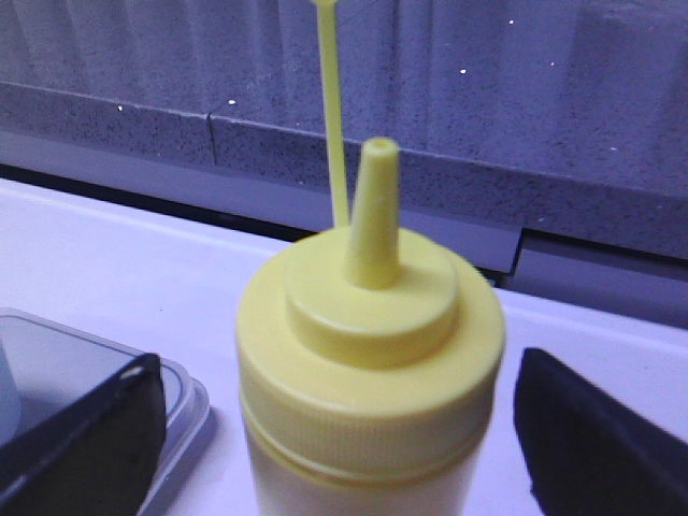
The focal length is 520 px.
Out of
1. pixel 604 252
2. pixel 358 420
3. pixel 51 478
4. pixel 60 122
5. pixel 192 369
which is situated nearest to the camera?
pixel 51 478

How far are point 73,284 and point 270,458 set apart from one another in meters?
0.318

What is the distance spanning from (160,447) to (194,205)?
0.355 meters

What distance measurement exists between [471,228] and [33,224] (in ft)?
1.151

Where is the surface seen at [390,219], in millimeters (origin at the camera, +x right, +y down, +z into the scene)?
(8, -5, 98)

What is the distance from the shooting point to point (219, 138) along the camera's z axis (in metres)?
0.371

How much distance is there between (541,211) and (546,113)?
98mm

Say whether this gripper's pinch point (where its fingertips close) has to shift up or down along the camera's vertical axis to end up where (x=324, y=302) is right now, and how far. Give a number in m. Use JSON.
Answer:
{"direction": "up", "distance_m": 0.021}

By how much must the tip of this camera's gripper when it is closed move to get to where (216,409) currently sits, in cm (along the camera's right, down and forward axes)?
(-7.3, 5.7, 17.2)

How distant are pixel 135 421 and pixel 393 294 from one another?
5.4 centimetres

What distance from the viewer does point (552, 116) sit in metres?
0.372

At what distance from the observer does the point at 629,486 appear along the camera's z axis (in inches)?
2.98

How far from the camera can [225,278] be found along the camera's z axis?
37.7 cm

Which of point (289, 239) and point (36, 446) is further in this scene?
point (289, 239)

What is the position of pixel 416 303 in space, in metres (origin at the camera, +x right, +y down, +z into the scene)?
(0.013, 0.011, 0.102)

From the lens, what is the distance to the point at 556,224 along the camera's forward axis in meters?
0.319

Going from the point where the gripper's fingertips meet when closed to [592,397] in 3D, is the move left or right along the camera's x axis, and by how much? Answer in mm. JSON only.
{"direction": "right", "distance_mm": 42}

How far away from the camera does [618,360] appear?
31.5 cm

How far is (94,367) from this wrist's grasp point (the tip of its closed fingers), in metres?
0.198

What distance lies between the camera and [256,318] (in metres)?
0.112

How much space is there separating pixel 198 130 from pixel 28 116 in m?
0.173

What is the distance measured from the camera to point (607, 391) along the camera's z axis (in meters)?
0.297

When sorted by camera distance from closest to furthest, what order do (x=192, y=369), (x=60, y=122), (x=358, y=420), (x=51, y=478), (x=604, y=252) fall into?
(x=51, y=478)
(x=358, y=420)
(x=192, y=369)
(x=604, y=252)
(x=60, y=122)

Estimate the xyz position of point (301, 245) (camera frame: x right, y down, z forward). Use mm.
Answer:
(-11, 0, 120)

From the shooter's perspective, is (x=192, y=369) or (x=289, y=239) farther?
(x=289, y=239)

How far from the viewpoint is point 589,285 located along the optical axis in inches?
13.97

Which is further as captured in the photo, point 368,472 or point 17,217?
point 17,217
